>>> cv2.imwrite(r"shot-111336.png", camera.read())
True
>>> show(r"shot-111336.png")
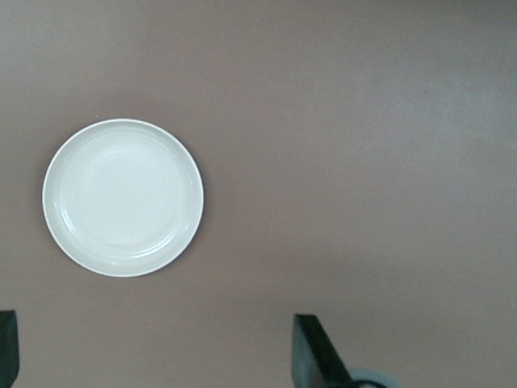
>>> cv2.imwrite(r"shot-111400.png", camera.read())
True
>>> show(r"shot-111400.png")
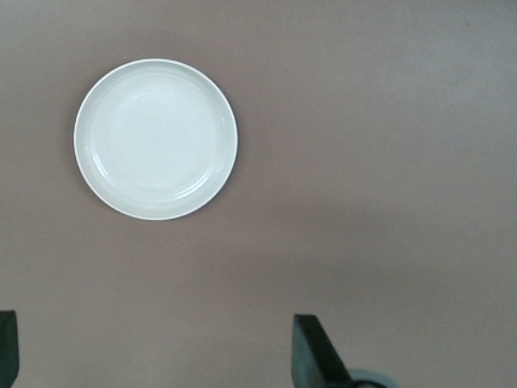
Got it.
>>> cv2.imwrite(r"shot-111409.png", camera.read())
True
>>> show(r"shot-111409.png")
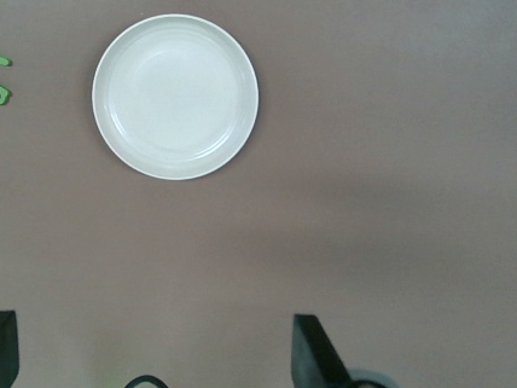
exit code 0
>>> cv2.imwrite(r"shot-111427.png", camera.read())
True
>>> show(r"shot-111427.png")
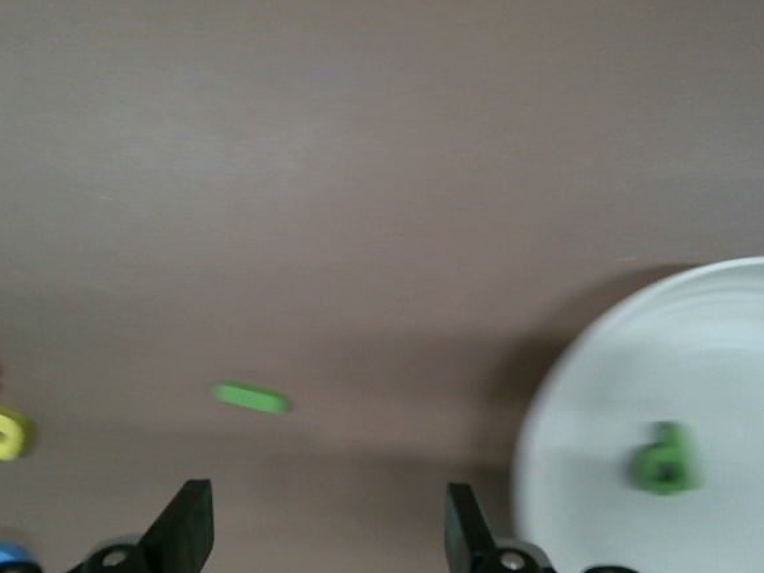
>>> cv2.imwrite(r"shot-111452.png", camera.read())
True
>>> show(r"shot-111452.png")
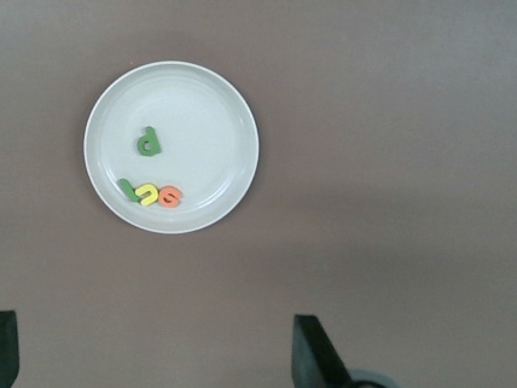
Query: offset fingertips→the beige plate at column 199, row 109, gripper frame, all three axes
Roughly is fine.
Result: right: 3 cm, then up: 7 cm, then forward: 39 cm
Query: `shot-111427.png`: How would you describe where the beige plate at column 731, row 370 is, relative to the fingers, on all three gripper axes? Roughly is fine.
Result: right: 18 cm, then up: 3 cm, then forward: 7 cm
